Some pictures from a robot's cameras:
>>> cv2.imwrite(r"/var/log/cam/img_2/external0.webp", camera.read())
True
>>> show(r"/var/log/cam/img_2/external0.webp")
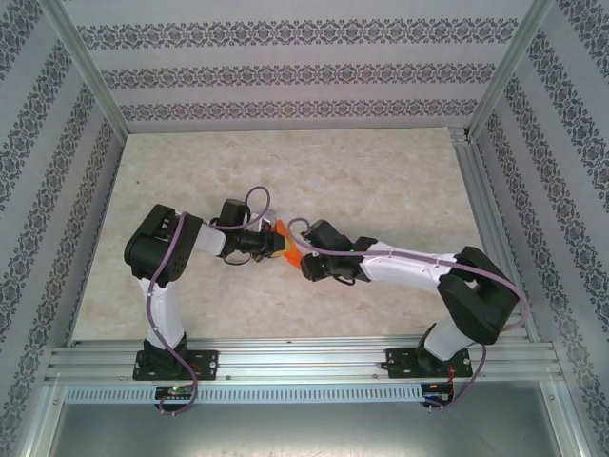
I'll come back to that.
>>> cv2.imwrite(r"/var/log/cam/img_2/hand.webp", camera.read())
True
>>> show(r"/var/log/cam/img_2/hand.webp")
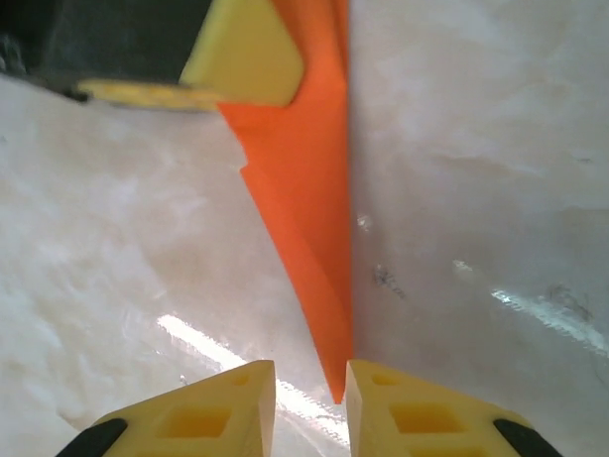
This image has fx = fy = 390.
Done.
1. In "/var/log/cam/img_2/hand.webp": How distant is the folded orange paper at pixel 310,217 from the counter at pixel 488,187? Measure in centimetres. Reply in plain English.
It's about 5.9 cm.
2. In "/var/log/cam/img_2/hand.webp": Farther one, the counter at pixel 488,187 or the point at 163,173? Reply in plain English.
The point at 163,173 is the more distant one.
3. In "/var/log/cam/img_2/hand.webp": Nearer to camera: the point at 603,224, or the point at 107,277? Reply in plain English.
Closer: the point at 603,224
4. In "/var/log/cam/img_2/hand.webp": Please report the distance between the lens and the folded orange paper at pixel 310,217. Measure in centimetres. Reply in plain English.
The folded orange paper at pixel 310,217 sits about 13.3 cm away.
